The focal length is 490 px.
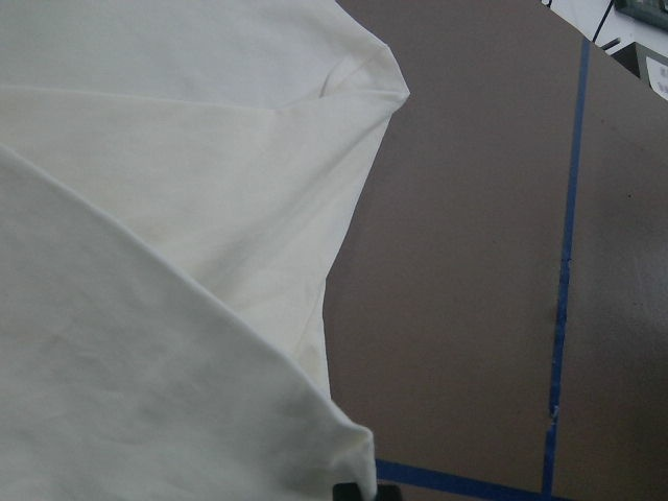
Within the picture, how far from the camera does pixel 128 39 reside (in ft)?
0.829

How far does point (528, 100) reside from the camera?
39.9cm

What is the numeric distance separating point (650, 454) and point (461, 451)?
198 mm

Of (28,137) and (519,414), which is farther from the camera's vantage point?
(519,414)

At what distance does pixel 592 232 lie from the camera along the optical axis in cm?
40.5

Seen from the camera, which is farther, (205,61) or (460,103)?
(460,103)

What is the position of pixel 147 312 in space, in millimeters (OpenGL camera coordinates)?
(-84, -27, -219)

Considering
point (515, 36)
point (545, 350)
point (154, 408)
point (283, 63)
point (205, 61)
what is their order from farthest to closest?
1. point (515, 36)
2. point (545, 350)
3. point (283, 63)
4. point (205, 61)
5. point (154, 408)

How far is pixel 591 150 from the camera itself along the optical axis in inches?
16.80

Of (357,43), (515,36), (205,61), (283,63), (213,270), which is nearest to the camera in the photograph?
(213,270)

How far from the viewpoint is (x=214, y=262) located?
251 millimetres

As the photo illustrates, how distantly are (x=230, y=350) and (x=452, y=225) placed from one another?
187mm

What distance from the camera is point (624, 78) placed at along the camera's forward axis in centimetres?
47.7

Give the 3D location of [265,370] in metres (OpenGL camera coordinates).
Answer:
(-0.029, -0.049, -0.203)

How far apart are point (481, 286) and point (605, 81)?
0.894 ft

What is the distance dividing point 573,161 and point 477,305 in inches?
6.90

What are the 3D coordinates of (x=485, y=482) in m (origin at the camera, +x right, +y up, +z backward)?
(0.095, -0.144, -0.305)

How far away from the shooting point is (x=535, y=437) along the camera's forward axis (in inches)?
13.07

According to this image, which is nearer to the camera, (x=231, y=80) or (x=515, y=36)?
(x=231, y=80)

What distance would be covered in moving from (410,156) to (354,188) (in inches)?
2.12

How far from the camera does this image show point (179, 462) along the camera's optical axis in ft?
0.699

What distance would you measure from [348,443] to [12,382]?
0.139m

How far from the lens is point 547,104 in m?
0.410
